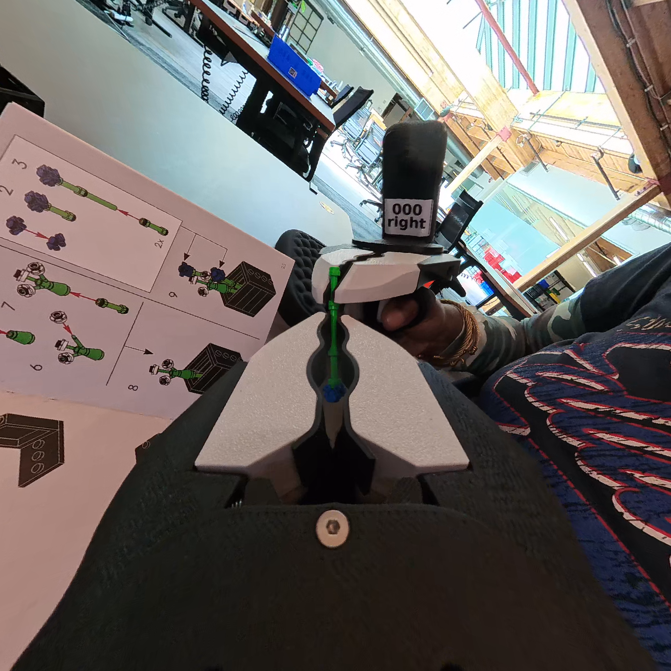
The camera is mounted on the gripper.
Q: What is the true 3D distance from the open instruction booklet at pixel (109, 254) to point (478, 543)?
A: 155 mm.
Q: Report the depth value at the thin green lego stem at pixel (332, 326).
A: 124 mm.
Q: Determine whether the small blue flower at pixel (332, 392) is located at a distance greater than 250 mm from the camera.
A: No.
